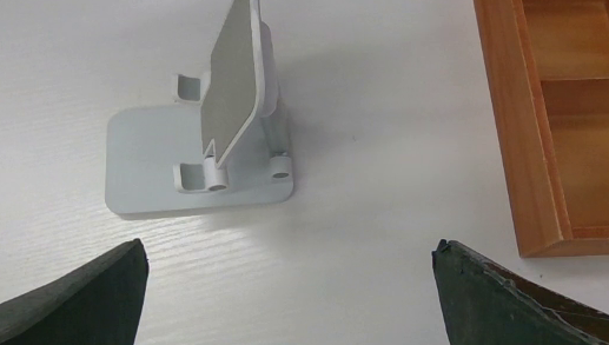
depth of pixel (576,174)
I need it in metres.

0.307

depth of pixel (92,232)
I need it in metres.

0.293

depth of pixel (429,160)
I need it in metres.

0.313

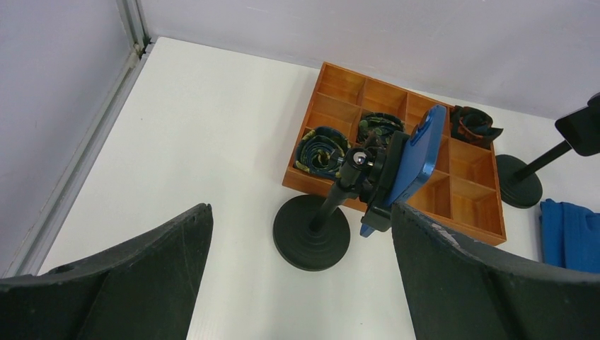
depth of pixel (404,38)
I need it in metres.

0.586

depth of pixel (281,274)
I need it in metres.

0.405

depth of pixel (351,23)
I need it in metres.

0.567

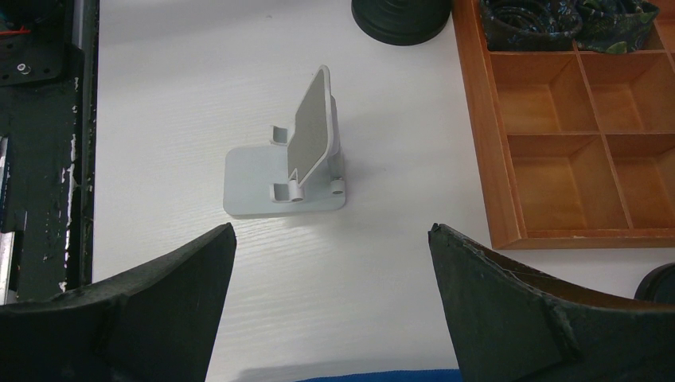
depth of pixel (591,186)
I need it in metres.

0.298

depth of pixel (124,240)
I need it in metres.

0.305

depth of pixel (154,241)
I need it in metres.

0.305

